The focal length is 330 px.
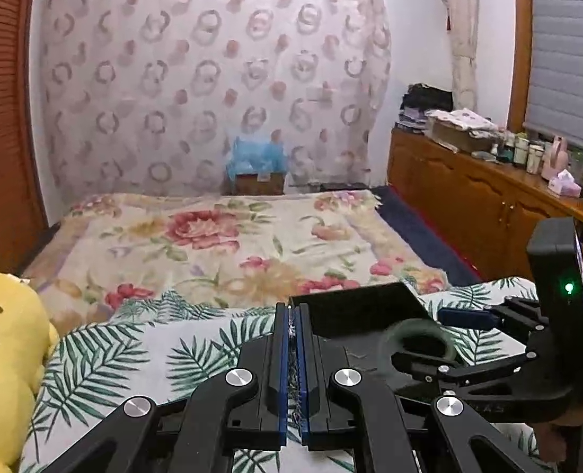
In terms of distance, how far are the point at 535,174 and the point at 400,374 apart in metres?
1.738

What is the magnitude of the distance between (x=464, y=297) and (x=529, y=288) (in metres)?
0.147

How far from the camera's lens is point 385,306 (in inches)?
13.45

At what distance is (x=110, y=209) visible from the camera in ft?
3.792

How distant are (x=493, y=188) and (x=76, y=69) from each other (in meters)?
2.461

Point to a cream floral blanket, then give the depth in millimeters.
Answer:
(219, 243), 1078 millimeters

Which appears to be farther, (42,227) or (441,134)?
(441,134)

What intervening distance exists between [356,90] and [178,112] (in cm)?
116.8

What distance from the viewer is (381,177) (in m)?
2.359

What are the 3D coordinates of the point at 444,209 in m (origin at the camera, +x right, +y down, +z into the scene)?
(0.896, -0.157, 1.756)

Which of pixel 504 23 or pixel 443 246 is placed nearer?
pixel 443 246

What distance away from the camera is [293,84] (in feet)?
6.318

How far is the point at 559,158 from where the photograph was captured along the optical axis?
116.6 cm

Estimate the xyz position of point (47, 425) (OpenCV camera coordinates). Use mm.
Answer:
(-221, 172, 195)

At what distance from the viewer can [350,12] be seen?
175.2cm

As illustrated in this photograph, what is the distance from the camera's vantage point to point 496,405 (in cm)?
13.9

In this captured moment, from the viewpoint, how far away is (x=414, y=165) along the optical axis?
79.06 inches

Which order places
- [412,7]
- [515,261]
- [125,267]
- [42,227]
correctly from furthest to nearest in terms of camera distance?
[412,7], [515,261], [42,227], [125,267]

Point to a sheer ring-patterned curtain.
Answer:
(208, 73)
